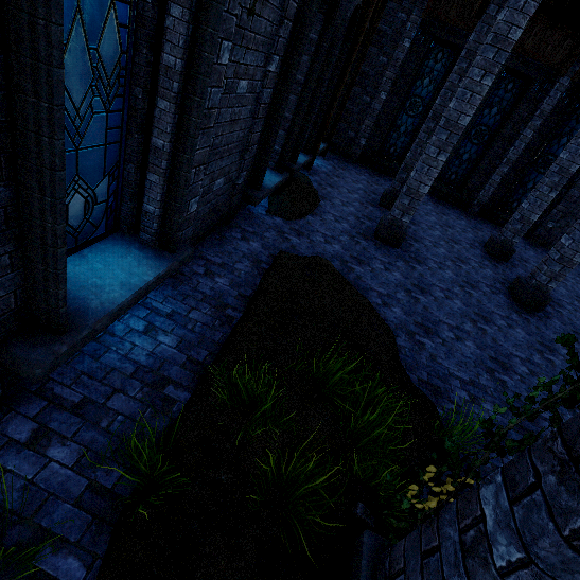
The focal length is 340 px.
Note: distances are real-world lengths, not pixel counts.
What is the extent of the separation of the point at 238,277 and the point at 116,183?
7.60 feet

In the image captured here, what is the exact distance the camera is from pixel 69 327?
121 inches

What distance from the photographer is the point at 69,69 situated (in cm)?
261

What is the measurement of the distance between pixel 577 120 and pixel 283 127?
12.9 meters

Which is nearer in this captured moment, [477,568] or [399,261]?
[477,568]

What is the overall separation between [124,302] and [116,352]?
1.99 ft

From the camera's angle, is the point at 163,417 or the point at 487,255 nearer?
the point at 163,417

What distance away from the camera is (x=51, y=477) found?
273 centimetres

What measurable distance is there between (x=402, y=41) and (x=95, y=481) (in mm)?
16188

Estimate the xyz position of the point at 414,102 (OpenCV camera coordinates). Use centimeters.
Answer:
(533, -807, 1412)

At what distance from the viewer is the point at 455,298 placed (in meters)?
7.78

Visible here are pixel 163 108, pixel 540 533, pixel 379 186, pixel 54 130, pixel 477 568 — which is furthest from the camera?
pixel 379 186

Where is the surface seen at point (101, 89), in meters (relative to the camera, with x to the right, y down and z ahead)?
(-1.69, -1.81, 2.98)

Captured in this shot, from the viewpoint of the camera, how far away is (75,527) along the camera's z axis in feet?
8.39

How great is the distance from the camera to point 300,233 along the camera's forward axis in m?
7.64

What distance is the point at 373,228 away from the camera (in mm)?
9537

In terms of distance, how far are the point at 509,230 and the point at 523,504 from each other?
11475 mm

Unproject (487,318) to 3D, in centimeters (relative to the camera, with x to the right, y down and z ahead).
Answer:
(439, 61, 753)

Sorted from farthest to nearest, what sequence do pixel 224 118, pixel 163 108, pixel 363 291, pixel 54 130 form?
1. pixel 363 291
2. pixel 224 118
3. pixel 163 108
4. pixel 54 130

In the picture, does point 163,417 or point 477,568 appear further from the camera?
point 163,417

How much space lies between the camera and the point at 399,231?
8.65 meters

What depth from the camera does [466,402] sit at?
510 centimetres

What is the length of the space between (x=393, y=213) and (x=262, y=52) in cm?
508
